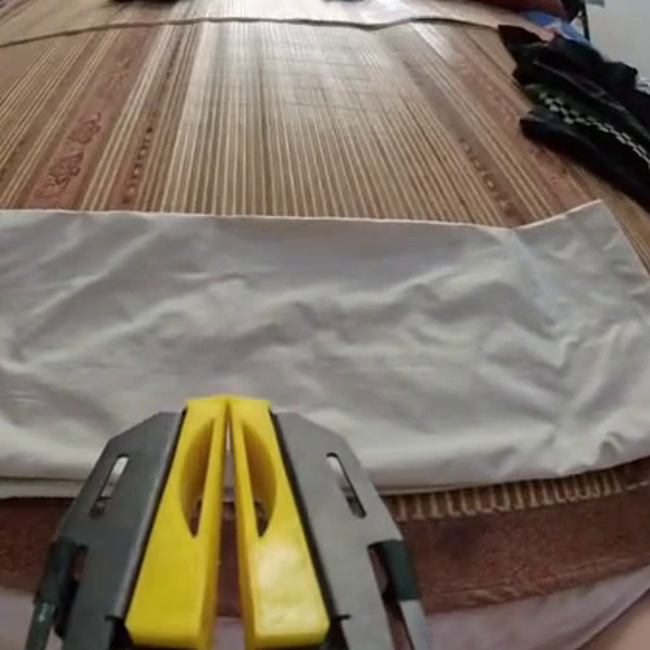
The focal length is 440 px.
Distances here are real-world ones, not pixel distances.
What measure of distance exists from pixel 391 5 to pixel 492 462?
215.3 centimetres

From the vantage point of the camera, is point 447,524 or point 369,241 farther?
point 369,241

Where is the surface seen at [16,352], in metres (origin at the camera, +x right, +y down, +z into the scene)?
(-0.457, 0.038, 0.550)

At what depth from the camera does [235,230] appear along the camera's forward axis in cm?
76.4

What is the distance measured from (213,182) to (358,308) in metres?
0.439

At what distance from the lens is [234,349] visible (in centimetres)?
63.2

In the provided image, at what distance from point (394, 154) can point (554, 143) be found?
0.468m

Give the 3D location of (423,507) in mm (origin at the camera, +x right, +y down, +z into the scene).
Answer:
(134, 230, 541)

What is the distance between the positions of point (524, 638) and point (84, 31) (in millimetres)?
2353

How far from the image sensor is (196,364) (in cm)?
60.3

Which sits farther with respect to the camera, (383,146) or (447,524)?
(383,146)

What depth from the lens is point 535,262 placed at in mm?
840

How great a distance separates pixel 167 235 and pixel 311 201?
317mm

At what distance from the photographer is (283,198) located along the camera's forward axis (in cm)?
89.4

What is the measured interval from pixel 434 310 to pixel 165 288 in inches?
17.41

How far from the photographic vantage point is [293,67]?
4.332 ft

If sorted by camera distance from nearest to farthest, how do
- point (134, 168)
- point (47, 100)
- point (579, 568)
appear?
point (579, 568) → point (134, 168) → point (47, 100)

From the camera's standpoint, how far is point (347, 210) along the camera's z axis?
35.21 inches

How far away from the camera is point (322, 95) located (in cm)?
120.9

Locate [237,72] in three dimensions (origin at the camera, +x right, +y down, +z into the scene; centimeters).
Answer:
(-24.4, -80.4, 125.9)

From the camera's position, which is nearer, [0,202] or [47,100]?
[0,202]

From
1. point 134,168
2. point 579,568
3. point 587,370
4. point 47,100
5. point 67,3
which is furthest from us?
point 67,3

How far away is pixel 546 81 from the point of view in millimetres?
1275
